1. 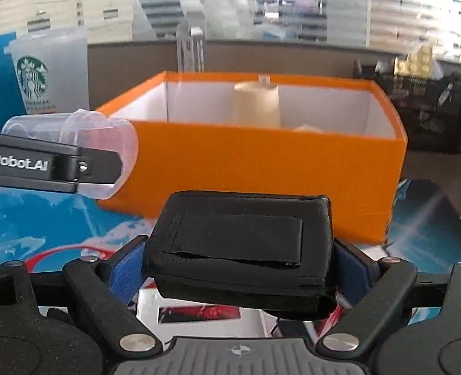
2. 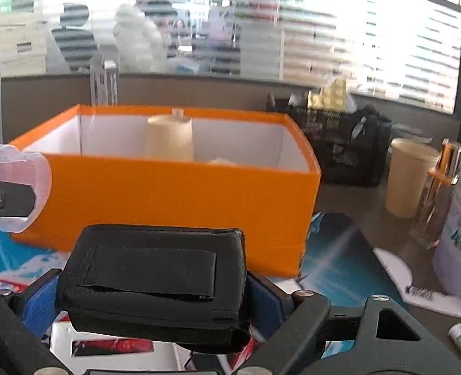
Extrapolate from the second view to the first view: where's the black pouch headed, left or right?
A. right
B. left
A.
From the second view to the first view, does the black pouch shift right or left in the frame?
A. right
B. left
A.
